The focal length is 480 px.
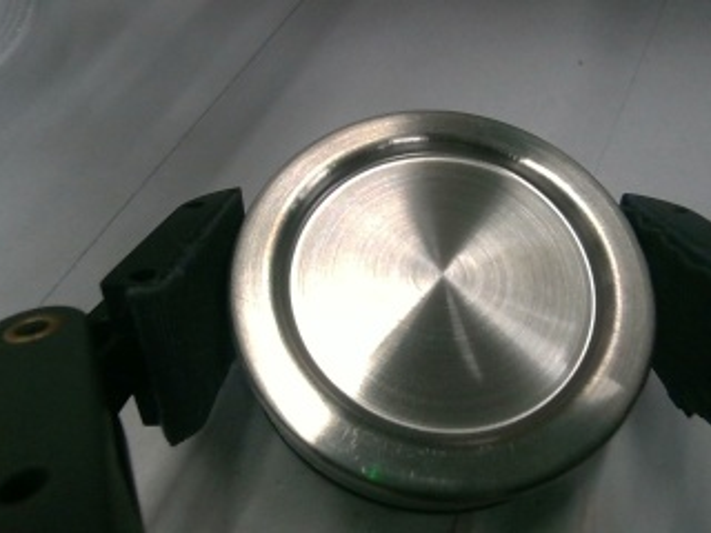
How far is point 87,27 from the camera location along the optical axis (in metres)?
0.14

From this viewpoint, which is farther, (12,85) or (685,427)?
(12,85)

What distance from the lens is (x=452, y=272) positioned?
0.08 m

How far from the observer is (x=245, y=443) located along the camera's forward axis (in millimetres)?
92

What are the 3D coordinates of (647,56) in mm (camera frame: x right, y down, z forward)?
(80, -58, 125)

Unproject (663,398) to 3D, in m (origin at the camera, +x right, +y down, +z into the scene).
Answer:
(0.061, 0.026, 0.089)

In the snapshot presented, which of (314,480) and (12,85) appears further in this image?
(12,85)

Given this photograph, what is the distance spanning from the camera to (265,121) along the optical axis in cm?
12.0

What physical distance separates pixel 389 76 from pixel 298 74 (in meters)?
0.02

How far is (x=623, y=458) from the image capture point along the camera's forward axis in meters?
0.09

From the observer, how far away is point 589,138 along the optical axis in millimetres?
114

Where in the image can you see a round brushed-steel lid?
[441, 305]

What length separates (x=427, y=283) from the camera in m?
0.08

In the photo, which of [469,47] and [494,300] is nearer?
[494,300]

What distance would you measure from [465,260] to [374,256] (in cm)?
1.6

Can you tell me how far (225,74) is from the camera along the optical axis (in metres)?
0.13

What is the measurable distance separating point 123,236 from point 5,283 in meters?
0.02

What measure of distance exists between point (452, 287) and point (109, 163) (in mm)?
87
